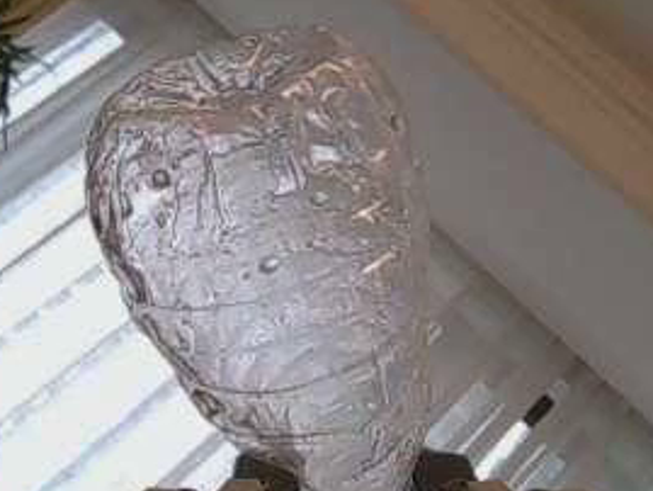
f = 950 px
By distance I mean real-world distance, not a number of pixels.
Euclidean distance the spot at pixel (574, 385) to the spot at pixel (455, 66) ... 1.13 m
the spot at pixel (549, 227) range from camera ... 2.32 m
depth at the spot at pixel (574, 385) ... 2.81 m
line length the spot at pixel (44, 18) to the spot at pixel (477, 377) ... 1.75 m
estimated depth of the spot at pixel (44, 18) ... 3.01 m
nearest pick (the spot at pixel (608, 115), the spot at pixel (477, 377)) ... the spot at pixel (608, 115)
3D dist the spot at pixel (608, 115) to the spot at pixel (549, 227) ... 0.33 m
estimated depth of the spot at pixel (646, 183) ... 2.04 m
